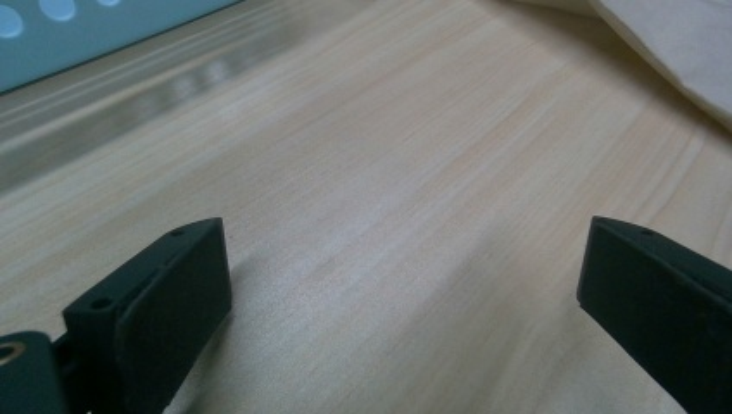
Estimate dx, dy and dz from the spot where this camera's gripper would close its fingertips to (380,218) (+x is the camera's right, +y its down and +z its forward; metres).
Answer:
(-0.005, -0.004, 0.008)

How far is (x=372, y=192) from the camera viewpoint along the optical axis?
4.96 inches

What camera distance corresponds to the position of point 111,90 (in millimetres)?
134

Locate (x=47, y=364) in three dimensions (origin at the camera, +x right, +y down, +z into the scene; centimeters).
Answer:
(-4.3, 2.1, 5.0)

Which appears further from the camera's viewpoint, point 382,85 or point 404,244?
point 382,85

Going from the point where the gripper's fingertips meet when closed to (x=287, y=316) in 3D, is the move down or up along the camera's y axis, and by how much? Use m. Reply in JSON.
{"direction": "down", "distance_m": 0.022}

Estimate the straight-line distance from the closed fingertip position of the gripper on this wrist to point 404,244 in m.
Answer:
0.006

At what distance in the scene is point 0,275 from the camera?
0.10m

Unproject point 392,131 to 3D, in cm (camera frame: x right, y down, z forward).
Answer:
(1.0, -2.8, 14.1)

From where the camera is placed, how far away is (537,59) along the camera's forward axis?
0.577 ft

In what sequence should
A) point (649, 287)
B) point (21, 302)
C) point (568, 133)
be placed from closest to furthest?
point (649, 287) < point (21, 302) < point (568, 133)

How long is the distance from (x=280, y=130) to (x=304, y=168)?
19 mm

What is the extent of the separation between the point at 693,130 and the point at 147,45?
233mm

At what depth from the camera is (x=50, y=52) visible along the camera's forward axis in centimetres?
12.7

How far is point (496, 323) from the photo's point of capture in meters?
0.11

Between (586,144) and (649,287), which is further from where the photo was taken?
(586,144)

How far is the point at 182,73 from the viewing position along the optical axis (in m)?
0.14

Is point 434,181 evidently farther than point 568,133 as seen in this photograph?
No

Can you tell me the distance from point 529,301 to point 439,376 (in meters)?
0.04

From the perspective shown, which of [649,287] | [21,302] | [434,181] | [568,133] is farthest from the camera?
[568,133]

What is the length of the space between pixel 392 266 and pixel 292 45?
0.344ft

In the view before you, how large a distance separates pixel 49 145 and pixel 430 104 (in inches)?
5.26

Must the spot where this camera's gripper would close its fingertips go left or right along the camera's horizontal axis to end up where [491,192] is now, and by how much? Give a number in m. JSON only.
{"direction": "right", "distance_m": 0.034}

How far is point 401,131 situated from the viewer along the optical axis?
141mm

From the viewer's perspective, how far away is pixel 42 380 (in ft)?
0.16

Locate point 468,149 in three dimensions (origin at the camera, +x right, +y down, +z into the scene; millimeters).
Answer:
(39, -22, 141)

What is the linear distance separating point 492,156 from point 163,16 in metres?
0.14
